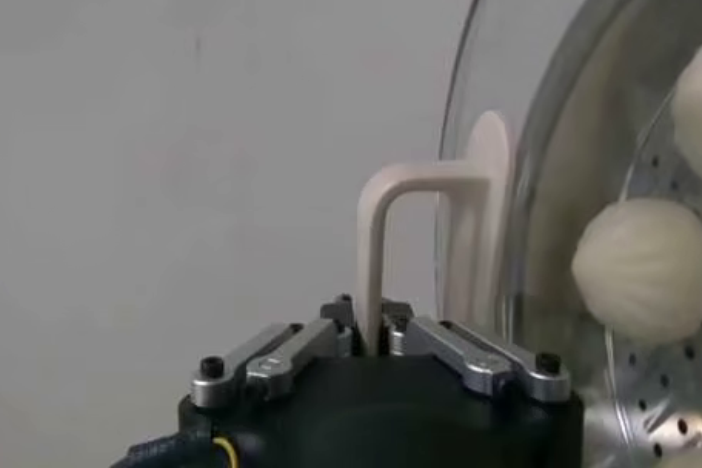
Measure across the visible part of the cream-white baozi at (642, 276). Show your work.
Real size ≈ 7.1 cm
Edge pixels: (616, 329), (678, 205)
Apparent size = sqrt((678 - 616)^2 + (329 - 205)^2) = 139 px
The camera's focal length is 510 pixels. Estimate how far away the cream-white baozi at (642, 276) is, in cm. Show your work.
Distance from the camera = focal length * real size / apparent size = 510 * 7.1 / 139 = 26.1 cm
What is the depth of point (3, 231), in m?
0.447
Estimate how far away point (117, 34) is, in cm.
42.7
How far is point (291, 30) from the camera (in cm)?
43.7
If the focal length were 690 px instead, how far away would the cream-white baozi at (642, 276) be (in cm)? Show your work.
Distance from the camera = focal length * real size / apparent size = 690 * 7.1 / 139 = 35.2 cm
